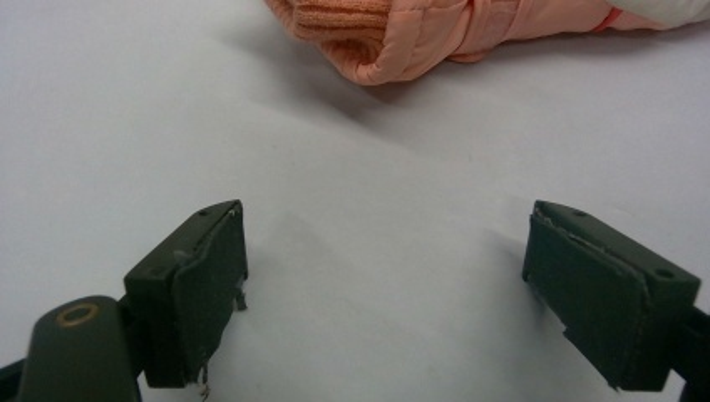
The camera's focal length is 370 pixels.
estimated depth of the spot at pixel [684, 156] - 124 millimeters
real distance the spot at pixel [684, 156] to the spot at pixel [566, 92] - 44 millimeters
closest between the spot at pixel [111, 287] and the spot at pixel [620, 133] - The spot at pixel [111, 287]
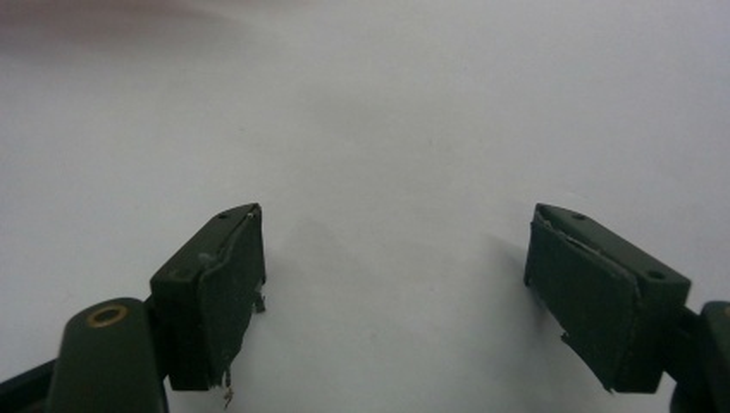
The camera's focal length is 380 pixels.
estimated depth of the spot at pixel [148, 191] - 123 millimeters
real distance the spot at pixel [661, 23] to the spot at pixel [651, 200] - 97 millimeters
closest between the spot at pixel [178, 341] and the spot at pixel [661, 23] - The spot at pixel [178, 341]
